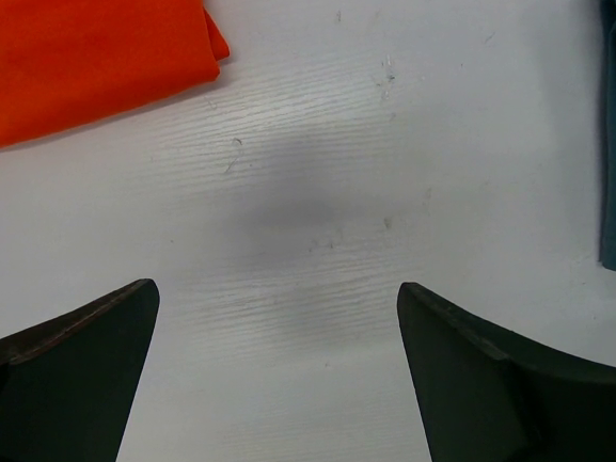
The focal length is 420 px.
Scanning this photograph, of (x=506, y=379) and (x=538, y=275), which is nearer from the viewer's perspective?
(x=506, y=379)

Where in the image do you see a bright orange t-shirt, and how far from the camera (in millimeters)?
[73,53], 207 millimeters

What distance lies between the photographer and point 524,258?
0.881 ft

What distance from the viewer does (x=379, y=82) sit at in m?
0.245

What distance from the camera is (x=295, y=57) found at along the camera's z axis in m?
0.240

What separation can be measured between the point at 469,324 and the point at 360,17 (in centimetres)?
19.9

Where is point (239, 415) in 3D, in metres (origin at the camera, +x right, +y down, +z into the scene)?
(-0.047, 0.126, 0.279)

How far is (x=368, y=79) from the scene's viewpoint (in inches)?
9.61

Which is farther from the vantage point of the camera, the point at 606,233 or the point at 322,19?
the point at 606,233

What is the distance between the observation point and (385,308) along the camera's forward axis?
27.0 cm

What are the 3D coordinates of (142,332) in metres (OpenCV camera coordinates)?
(-0.054, 0.033, 0.134)

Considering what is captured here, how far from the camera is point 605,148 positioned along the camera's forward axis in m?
0.259

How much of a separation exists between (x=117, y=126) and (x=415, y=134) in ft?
0.577

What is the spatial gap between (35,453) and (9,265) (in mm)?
222

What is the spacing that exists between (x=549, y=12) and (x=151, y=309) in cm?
26.4

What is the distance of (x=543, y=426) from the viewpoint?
6.5 cm

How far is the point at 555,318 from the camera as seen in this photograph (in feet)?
0.909

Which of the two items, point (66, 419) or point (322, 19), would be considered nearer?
point (66, 419)
